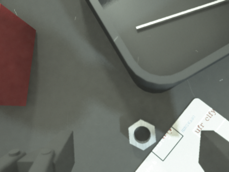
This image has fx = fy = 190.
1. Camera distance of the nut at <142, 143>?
about 14.1 centimetres
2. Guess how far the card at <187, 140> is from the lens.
about 14.5 centimetres
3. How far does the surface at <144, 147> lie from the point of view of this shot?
about 14.0 centimetres
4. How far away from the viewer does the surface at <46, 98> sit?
about 16.6 centimetres
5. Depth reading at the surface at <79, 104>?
about 16.1 centimetres
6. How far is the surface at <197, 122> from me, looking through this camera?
about 14.5 centimetres
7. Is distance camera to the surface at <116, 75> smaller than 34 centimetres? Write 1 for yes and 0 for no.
1
